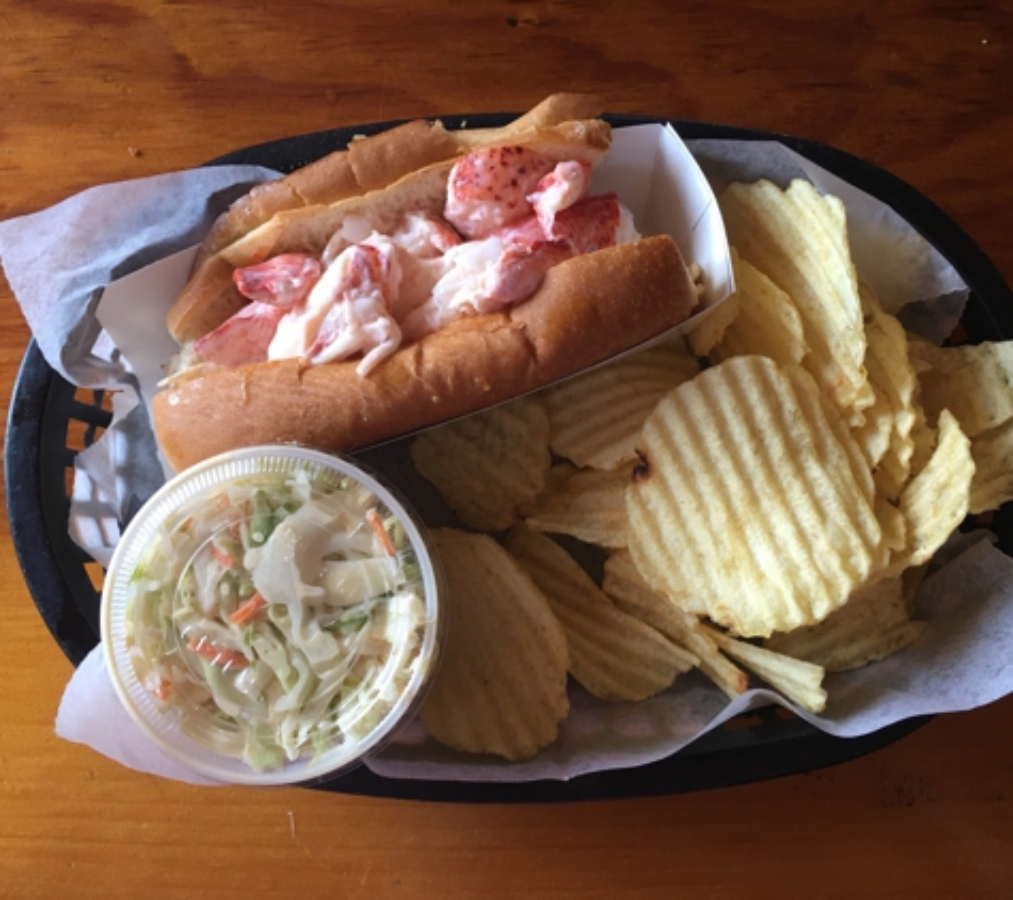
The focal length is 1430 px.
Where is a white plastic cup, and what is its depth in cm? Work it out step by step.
Pixel: (207, 724)
Edge pixels: (161, 489), (370, 753)
Size in pixels = sqrt((370 - 161)**2 + (753 - 489)**2) = 337 px
Real size ~ 8.5 cm
Distance = focal length * real size / size in pixels = 1430 * 8.5 / 337 = 36.1 cm
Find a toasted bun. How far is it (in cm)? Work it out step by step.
Pixel: (436, 365)
Edge pixels: (163, 446), (692, 284)
Size in pixels = sqrt((692 - 163)**2 + (446 - 284)**2) = 553 px
Real size ~ 14.6 cm
Distance = focal length * real size / size in pixels = 1430 * 14.6 / 553 = 37.8 cm
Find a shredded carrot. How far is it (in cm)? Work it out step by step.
Pixel: (218, 653)
Edge pixels: (190, 643), (248, 664)
Size in pixels = sqrt((248 - 190)**2 + (664 - 643)**2) = 62 px
Real size ~ 1.5 cm
Distance = focal length * real size / size in pixels = 1430 * 1.5 / 62 = 34.6 cm
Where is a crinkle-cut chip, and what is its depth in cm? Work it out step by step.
Pixel: (751, 500)
Edge pixels: (698, 376), (807, 623)
Size in pixels = sqrt((807 - 698)**2 + (623 - 376)**2) = 270 px
Real size ~ 7.4 cm
Distance = focal length * real size / size in pixels = 1430 * 7.4 / 270 = 39.2 cm
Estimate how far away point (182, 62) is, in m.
0.444
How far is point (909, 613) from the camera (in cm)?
41.6
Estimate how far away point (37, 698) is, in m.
0.430
